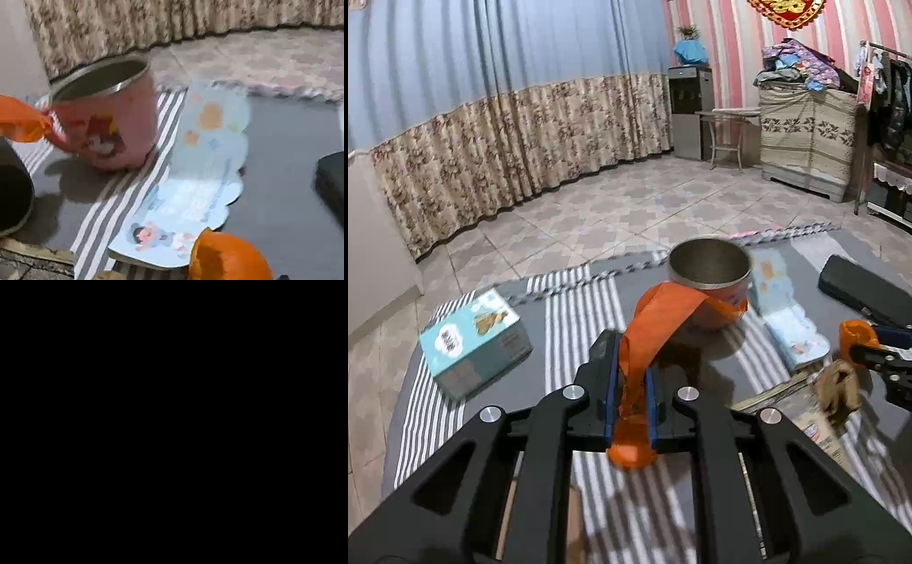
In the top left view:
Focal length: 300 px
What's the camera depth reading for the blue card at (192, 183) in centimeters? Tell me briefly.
Roughly 19.6 cm.
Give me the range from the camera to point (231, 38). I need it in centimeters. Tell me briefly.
Its depth is about 219.9 cm.
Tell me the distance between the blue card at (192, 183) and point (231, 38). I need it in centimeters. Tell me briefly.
Straight line: 220.8 cm.
